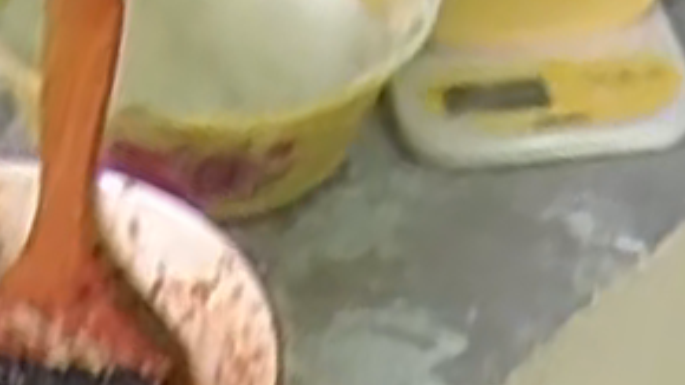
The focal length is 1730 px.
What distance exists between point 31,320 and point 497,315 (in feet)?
0.686

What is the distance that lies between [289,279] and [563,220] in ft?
0.427

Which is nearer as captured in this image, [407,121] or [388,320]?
[388,320]

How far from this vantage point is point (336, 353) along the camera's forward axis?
719 millimetres

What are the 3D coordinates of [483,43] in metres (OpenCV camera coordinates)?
(0.069, -0.073, 0.851)

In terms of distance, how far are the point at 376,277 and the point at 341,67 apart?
117mm

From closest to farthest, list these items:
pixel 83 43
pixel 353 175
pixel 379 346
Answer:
pixel 83 43, pixel 379 346, pixel 353 175

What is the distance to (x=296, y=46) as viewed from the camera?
2.718 ft

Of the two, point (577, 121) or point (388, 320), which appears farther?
point (577, 121)

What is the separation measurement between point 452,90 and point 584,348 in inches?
6.20

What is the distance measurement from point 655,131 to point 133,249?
29.1cm

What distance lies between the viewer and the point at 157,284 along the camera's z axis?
64.9 centimetres

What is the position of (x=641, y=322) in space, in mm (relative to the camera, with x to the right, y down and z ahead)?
(126, 55, 738)

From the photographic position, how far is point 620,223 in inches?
30.94

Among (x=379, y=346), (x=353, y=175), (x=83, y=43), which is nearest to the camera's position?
(x=83, y=43)

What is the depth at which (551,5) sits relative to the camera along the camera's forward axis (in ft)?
2.820

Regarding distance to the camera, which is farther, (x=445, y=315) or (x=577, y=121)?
(x=577, y=121)

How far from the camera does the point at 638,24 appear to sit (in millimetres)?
855

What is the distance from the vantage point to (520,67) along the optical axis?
2.738 ft

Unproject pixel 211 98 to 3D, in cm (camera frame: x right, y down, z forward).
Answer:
(-6.1, -4.4, 80.9)

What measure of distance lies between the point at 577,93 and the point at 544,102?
1.9 centimetres

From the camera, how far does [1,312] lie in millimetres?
634

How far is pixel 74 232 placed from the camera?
0.638 m
